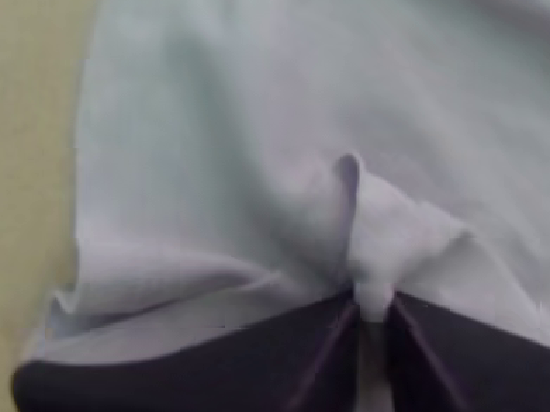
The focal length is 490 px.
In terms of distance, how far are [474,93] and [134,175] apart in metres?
0.11

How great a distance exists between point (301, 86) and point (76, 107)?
63 mm

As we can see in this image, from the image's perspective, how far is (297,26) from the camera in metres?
0.14

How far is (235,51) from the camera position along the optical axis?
0.13 metres

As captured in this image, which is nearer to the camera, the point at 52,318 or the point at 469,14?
the point at 52,318

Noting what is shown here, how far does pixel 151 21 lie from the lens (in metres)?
0.13

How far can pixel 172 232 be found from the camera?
0.12 m

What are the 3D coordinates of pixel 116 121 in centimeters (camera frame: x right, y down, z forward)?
(-4.3, -2.2, 12.3)

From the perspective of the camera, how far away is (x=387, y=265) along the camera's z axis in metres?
0.12

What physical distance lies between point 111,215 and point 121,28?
0.05 meters

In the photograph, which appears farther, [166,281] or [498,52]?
[498,52]

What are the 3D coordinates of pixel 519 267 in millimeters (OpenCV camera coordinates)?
(74, 20, 134)

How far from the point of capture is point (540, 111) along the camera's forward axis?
0.14 m

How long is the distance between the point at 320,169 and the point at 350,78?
3.1 cm

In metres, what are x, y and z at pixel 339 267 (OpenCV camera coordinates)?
(0.016, 0.015, 0.119)

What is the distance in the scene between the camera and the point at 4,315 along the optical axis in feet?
0.37

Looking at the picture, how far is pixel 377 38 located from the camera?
14.0 centimetres

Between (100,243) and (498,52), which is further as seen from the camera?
(498,52)

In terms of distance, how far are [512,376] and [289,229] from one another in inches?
2.97

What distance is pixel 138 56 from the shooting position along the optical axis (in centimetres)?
12.7

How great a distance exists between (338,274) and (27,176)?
3.37 inches
